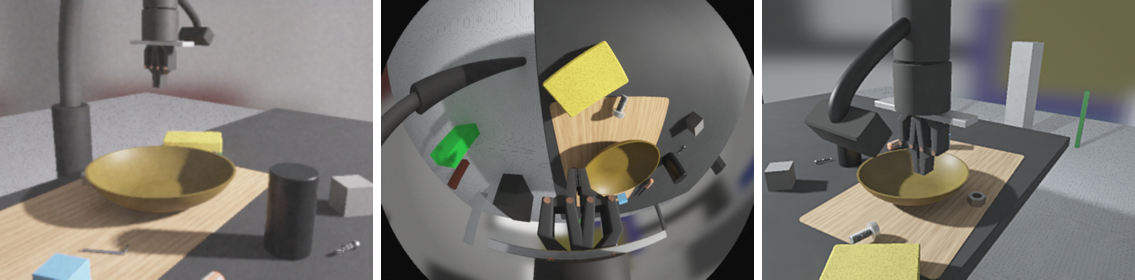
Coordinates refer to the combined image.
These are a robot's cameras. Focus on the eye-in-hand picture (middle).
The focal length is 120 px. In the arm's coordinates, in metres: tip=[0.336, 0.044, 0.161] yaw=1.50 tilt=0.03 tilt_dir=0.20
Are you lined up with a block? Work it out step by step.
Block: at (694, 123)
Spot straight below the gripper: (571, 115)
Offset right in the image ≈ 0.285 m
Offset up in the image ≈ 0.013 m, after correcting for the viewing angle (in raw pixels, the point is below the landing spot)
Image right, in the arm's axes = (cos(yaw), sin(yaw)) = (cos(1.50), sin(1.50)) = (0.071, 0.997)
Image up, in the arm's axes = (-sin(yaw), cos(yaw)) = (-0.997, 0.071)
Move = offset right × image right + offset up × image up = 0.285 × (0.071, 0.997) + 0.013 × (-0.997, 0.071) = (0.007, 0.285) m
Target = tip + move = (0.336, 0.044) + (0.007, 0.285) = (0.343, 0.329) m
Length of the move = √(0.007² + 0.285²) = 0.285 m
Lined up (within 0.02 m)? 0.285 ≥ 0.02, so no
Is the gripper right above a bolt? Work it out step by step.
Bolt: at (620, 108)
Spot straight below the gripper: (571, 115)
Offset right in the image ≈ 0.074 m
Offset up in the image ≈ 0.022 m
Image right, in the arm's axes = (cos(yaw), sin(yaw)) = (cos(1.50), sin(1.50)) = (0.071, 0.997)
Image up, in the arm's axes = (-sin(yaw), cos(yaw)) = (-0.997, 0.071)
Move = offset right × image right + offset up × image up = 0.074 × (0.071, 0.997) + 0.022 × (-0.997, 0.071) = (-0.017, 0.075) m
Target = tip + move = (0.336, 0.044) + (-0.017, 0.075) = (0.319, 0.119) m
Length of the move = √((-0.017)² + 0.075²) = 0.077 m
Lined up (within 0.02 m)? 0.077 ≥ 0.02, so no
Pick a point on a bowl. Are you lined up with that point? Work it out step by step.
Bowl: at (622, 166)
Spot straight below the gripper: (571, 115)
Offset right in the image ≈ 0.128 m
Offset up in the image ≈ -0.132 m
Image right, in the arm's axes = (cos(yaw), sin(yaw)) = (cos(1.50), sin(1.50)) = (0.071, 0.997)
Image up, in the arm's axes = (-sin(yaw), cos(yaw)) = (-0.997, 0.071)
Move = offset right × image right + offset up × image up = 0.128 × (0.071, 0.997) + (-0.132) × (-0.997, 0.071) = (0.141, 0.118) m
Target = tip + move = (0.336, 0.044) + (0.141, 0.118) = (0.477, 0.162) m
Length of the move = √(0.141² + 0.118²) = 0.184 m
Lined up (within 0.02 m)? 0.184 ≥ 0.02, so no
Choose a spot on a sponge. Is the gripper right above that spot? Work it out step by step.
Sponge: at (586, 79)
Spot straight below the gripper: (571, 115)
Offset right in the image ≈ 0.017 m
Offset up in the image ≈ 0.063 m
Image right, in the arm's axes = (cos(yaw), sin(yaw)) = (cos(1.50), sin(1.50)) = (0.071, 0.997)
Image up, in the arm's axes = (-sin(yaw), cos(yaw)) = (-0.997, 0.071)
Move = offset right × image right + offset up × image up = 0.017 × (0.071, 0.997) + 0.063 × (-0.997, 0.071) = (-0.062, 0.021) m
Target = tip + move = (0.336, 0.044) + (-0.062, 0.021) = (0.274, 0.065) m
Length of the move = √((-0.062)² + 0.021²) = 0.065 m
Lined up (within 0.02 m)? 0.065 ≥ 0.02, so no
